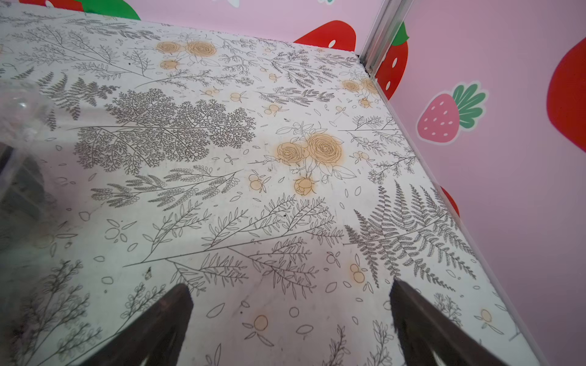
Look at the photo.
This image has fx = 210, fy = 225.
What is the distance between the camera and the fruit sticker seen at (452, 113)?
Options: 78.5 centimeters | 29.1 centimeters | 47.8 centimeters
29.1 centimeters
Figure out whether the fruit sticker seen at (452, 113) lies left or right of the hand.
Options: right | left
right
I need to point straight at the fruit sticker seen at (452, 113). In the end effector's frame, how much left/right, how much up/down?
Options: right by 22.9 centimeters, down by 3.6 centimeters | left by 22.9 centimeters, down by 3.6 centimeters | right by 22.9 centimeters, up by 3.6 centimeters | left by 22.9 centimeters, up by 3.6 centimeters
right by 22.9 centimeters, up by 3.6 centimeters
